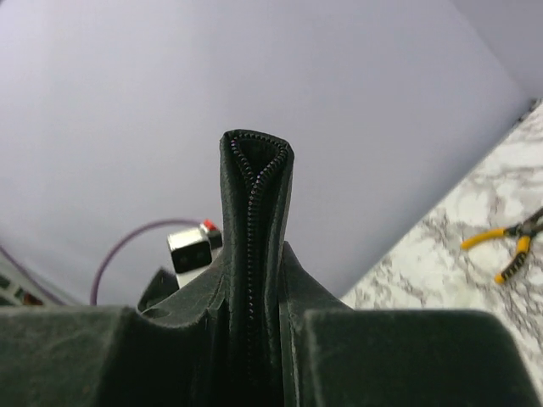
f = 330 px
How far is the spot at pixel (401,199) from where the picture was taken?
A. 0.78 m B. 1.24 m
A.
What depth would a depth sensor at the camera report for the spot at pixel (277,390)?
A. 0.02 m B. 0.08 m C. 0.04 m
B.
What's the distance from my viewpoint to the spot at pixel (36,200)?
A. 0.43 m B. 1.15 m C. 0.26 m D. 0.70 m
D.
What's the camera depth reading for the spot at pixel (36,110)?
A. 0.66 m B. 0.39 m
A.
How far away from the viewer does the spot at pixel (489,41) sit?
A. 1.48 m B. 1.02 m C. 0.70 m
C.
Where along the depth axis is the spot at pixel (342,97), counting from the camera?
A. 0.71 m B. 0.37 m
A.
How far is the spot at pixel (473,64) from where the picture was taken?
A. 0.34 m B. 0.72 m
B.
